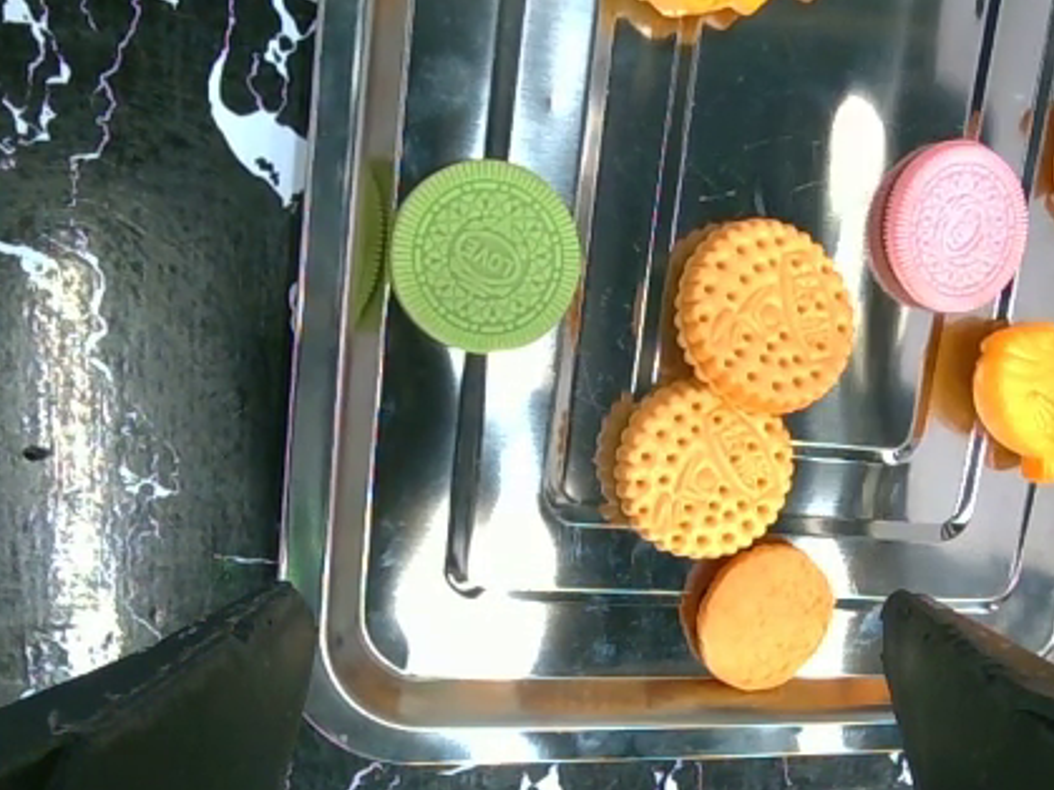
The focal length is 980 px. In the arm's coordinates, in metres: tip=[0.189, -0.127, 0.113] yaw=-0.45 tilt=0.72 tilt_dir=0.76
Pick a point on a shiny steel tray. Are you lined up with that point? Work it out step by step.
Shiny steel tray: at (496, 622)
Spot straight below the gripper: (479, 479)
Offset right in the picture ≈ 0.004 m
Offset up in the picture ≈ -0.038 m
Picture right, in the arm's axes = (cos(yaw), sin(yaw)) = (cos(-0.45), sin(-0.45)) = (0.900, -0.435)
Picture up, in the arm's axes = (-sin(yaw), cos(yaw)) = (0.435, 0.900)
Move = offset right × picture right + offset up × picture up = 0.004 × (0.900, -0.435) + (-0.038) × (0.435, 0.900) = (-0.013, -0.036) m
Goal = tip + move = (0.189, -0.127) + (-0.013, -0.036) = (0.176, -0.163) m
Length of the move = √((-0.013)² + (-0.036)²) = 0.038 m
Lined up (within 0.02 m)? 0.038 ≥ 0.02, so no
